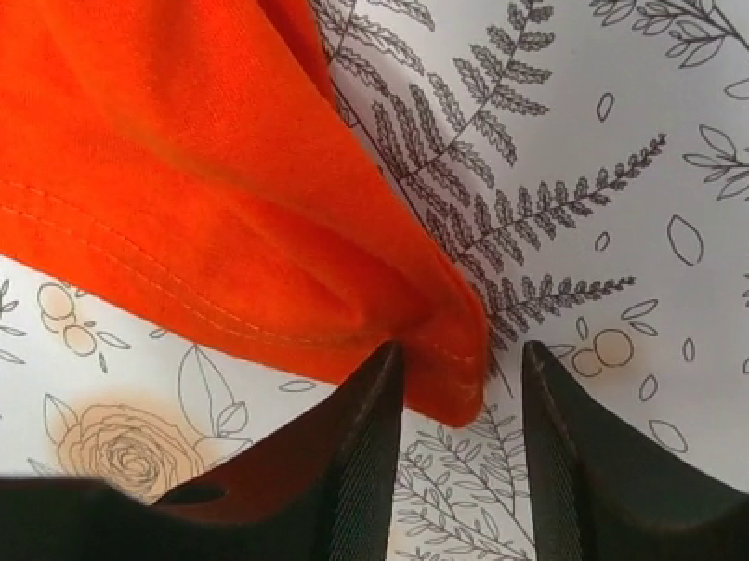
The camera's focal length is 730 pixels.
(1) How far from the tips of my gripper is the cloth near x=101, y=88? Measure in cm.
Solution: 8.3
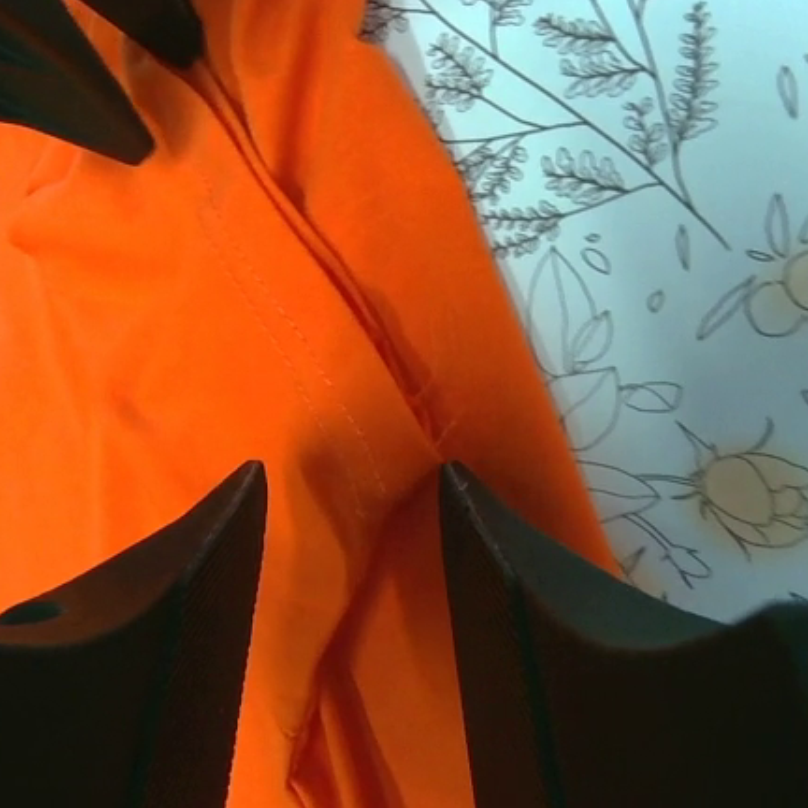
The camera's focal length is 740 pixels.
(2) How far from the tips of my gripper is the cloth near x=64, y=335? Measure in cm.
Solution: 12.9
